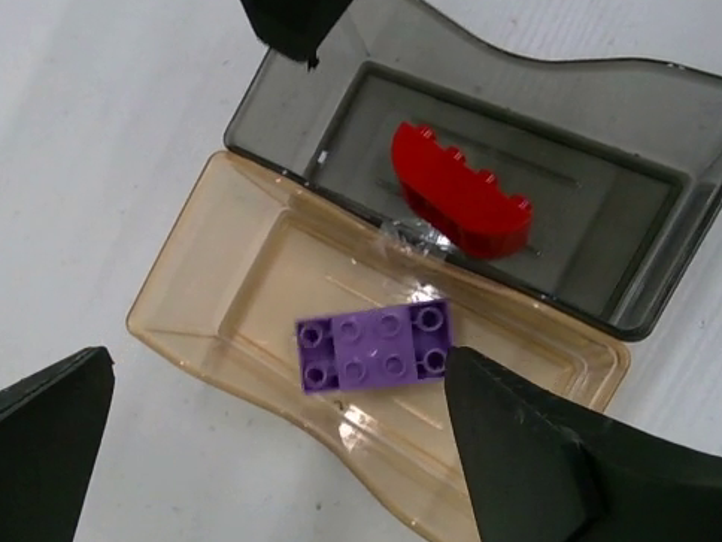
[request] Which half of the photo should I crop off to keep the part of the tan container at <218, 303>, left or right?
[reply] Right.
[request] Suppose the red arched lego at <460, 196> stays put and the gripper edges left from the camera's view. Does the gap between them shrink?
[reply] No.
